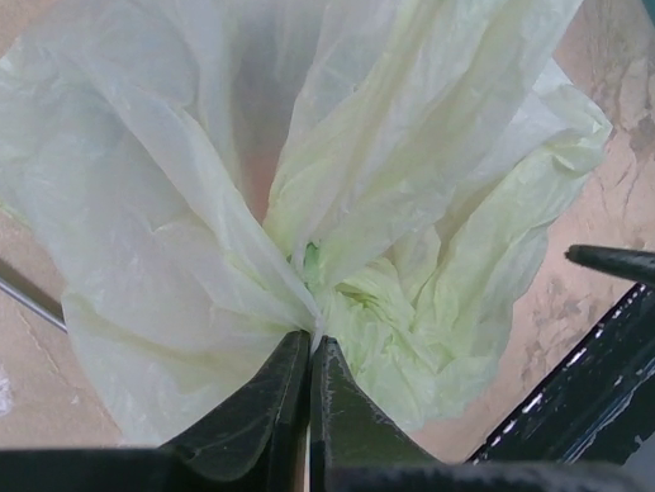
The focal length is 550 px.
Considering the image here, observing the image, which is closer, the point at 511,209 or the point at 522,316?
the point at 511,209

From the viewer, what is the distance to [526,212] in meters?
0.189

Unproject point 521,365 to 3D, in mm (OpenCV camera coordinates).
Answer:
(133, 82, 367)

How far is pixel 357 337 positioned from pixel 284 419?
0.256ft

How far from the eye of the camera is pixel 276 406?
9.3cm

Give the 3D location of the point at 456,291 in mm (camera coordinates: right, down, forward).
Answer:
(44, 15, 185)

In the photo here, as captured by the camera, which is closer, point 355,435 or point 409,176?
point 355,435

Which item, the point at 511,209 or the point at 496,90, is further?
the point at 511,209

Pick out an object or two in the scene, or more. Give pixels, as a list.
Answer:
- plastic bag (176, 176)

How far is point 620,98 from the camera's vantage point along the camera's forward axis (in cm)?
34.4

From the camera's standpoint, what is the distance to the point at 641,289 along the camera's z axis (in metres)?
0.383

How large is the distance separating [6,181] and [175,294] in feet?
0.264

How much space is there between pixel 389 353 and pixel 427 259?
3.4 cm

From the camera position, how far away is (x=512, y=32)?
156mm

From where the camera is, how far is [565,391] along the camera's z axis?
0.380 meters

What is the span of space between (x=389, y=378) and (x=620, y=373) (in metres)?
0.303

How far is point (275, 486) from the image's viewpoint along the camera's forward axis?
2.81 inches

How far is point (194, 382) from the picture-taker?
0.181 metres
